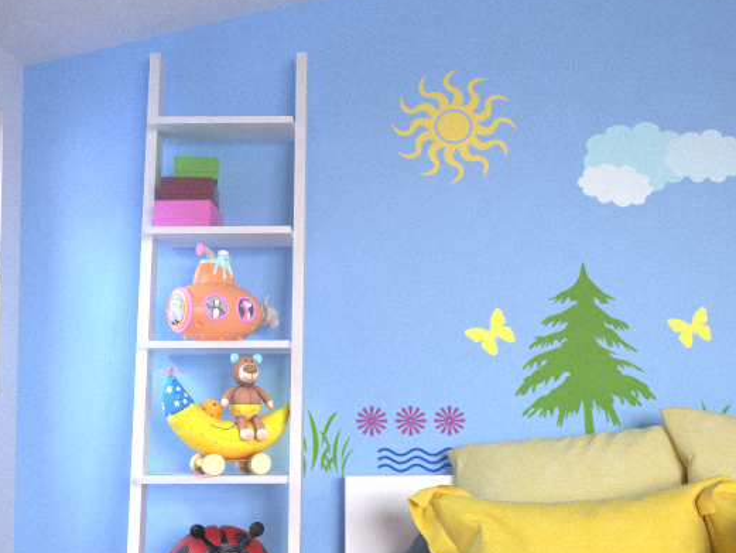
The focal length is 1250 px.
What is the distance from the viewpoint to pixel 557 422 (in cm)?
309

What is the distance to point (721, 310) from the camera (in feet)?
10.2

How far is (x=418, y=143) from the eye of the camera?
3181 millimetres

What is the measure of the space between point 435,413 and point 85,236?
987 millimetres

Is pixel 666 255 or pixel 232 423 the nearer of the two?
pixel 232 423

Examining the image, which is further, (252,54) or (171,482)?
(252,54)

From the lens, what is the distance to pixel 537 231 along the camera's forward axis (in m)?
3.15

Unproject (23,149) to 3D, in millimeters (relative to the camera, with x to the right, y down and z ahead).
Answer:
(-873, -321, 3208)

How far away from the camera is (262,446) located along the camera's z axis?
2.90 m

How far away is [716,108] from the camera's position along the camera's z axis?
3169 mm

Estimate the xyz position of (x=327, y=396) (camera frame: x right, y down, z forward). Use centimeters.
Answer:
(-10, 30, 311)

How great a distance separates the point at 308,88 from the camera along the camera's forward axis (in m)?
3.18

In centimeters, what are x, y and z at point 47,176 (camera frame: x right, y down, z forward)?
(-81, -25, 320)

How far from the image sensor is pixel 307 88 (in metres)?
3.13

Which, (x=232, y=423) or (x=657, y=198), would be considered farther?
(x=657, y=198)

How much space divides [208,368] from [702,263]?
127 centimetres

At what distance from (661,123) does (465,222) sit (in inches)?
22.0

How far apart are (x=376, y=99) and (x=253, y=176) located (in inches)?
14.5

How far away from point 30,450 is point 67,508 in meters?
0.17

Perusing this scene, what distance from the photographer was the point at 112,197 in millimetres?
3185

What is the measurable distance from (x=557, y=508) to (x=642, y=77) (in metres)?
1.24
